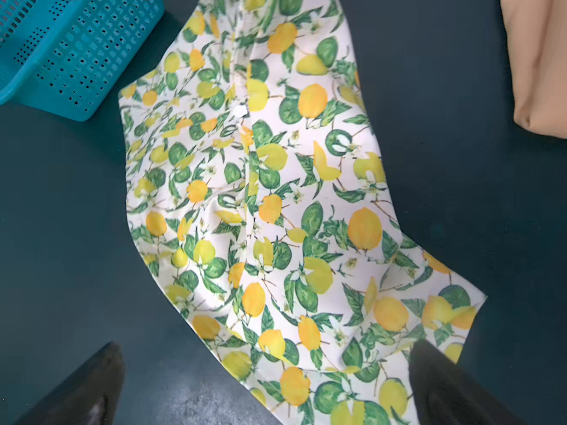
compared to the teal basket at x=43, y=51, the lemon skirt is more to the right in this shot.
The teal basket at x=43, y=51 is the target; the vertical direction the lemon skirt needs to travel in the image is up.
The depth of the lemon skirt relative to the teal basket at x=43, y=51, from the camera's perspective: closer.
